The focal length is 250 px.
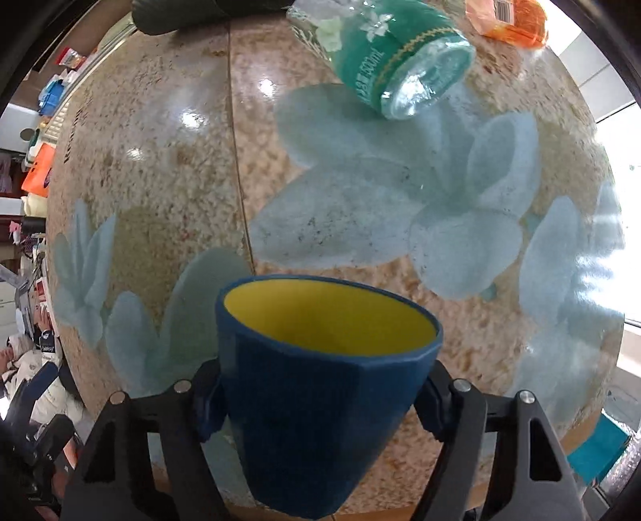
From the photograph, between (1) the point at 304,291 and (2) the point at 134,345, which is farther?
(2) the point at 134,345

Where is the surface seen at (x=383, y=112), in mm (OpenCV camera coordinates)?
(27, -71, 89)

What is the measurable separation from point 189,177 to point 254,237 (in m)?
0.061

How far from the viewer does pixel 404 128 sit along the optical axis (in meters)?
0.109

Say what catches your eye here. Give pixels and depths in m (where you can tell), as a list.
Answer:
- orange packet [509, 20]
- blue cup [316, 417]: 0.055 m
- green label [396, 60]

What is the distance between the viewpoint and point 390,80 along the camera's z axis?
0.068m

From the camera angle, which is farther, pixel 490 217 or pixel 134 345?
pixel 134 345

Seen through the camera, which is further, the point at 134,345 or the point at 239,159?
the point at 134,345

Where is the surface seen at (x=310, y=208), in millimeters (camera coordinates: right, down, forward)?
(-6, -32, 119)

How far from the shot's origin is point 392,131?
0.110 m

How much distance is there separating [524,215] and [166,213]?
21.8 cm

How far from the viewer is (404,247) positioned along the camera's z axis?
0.376 feet

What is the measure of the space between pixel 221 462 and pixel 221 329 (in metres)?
0.168

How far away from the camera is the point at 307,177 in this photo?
11.8 cm

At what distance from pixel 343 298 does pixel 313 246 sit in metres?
0.033

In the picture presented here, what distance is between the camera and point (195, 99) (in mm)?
122

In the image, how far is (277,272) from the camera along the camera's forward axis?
4.85 inches

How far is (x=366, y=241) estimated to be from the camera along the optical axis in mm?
117
